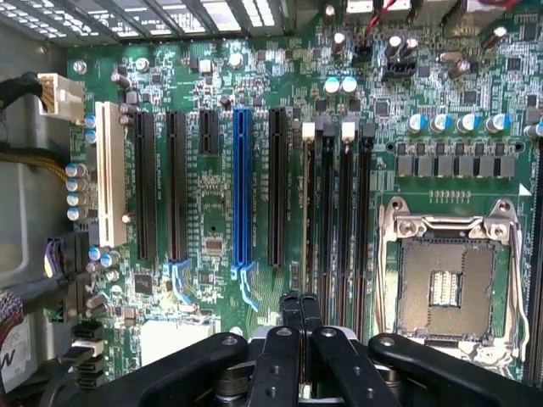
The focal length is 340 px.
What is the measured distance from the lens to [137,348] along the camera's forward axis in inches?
8.60

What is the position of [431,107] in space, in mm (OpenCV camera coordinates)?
(86, -54, 179)

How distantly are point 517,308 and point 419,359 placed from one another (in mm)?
130

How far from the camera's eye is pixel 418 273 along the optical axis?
185mm

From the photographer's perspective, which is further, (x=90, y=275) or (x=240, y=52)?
(x=90, y=275)

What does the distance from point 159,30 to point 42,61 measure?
0.078m

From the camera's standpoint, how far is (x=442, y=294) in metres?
0.185

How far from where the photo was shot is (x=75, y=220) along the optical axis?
21.4 cm

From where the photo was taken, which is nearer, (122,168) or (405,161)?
(405,161)

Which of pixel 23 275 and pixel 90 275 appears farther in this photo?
pixel 90 275

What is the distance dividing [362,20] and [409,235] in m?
0.117

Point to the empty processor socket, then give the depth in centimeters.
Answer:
(445, 284), 18.4 centimeters

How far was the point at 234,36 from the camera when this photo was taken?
0.192 meters

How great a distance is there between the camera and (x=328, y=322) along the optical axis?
19.2 cm

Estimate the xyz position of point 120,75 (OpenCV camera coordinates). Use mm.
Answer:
(-88, -77, 193)

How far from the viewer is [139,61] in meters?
0.198

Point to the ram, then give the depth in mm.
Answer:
(310,212), 191 mm

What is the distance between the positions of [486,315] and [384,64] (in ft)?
0.486

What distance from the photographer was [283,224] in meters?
0.191
